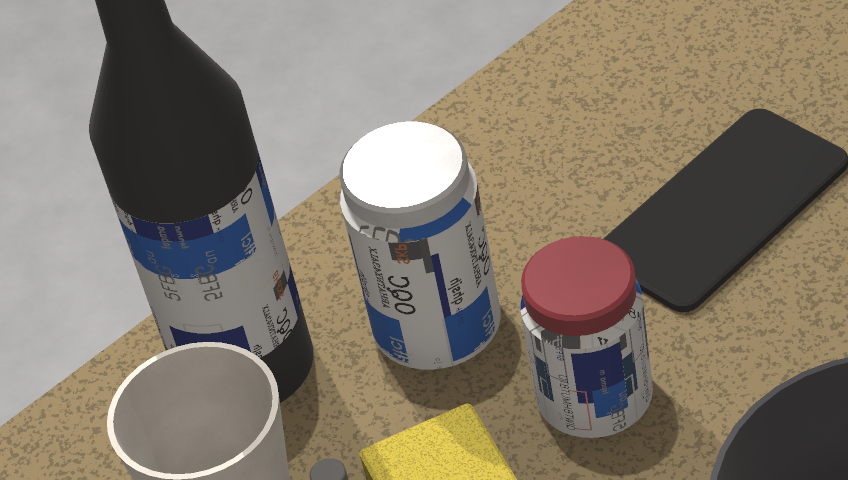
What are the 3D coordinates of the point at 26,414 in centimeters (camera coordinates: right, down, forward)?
(-21.5, 9.4, 119.7)

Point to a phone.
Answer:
(725, 207)

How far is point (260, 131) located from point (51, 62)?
286 millimetres

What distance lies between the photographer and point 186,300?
43.62 inches

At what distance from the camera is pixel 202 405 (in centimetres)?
108.6

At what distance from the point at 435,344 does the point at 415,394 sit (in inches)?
1.24

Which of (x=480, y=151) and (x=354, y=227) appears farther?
(x=480, y=151)

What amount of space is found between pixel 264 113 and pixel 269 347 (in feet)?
4.028

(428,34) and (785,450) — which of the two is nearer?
(785,450)

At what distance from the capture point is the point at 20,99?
242.9 centimetres

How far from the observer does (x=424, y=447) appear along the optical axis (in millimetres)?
1108

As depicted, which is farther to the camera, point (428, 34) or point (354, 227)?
point (428, 34)

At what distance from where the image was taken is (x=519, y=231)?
1.236 metres

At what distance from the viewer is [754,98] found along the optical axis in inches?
50.44

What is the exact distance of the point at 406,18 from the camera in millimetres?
2427

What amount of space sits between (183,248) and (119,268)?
1166mm

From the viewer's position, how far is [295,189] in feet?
7.446

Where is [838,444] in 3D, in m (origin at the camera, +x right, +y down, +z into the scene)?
(0.198, 0.098, 1.058)
